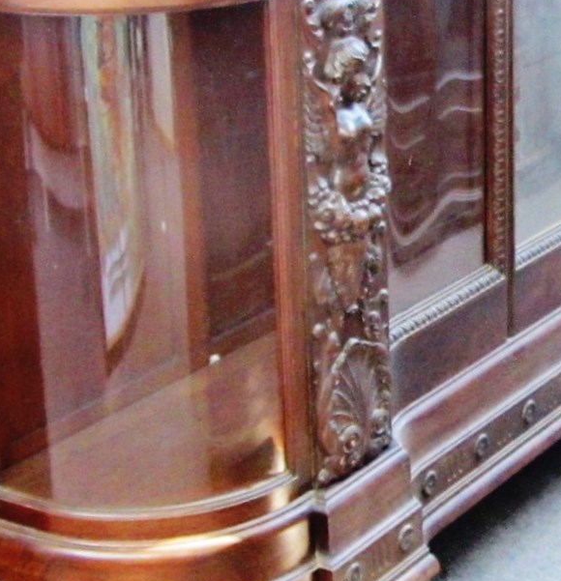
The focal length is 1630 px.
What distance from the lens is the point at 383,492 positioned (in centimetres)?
192

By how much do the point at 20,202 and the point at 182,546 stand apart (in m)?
0.41

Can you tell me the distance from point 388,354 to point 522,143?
0.51m

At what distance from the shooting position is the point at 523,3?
223cm

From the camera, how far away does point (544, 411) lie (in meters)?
2.34

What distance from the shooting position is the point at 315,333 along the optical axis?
1.80 m

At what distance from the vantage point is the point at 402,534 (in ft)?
6.40

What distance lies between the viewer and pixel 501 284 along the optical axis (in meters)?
2.22

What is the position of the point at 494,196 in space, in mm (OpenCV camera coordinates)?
(289, -127, 2198)

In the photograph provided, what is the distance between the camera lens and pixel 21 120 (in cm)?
172

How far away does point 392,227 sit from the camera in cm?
203

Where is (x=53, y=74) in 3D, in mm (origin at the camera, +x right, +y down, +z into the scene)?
(-234, -223, 1690)

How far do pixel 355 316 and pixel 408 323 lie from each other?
23cm

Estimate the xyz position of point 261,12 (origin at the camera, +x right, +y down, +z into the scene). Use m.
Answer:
(-0.02, -0.29, 1.67)

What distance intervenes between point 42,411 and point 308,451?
0.98 feet

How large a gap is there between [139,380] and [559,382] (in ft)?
2.55

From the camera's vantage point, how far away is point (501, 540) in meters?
2.42

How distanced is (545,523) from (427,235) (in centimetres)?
59
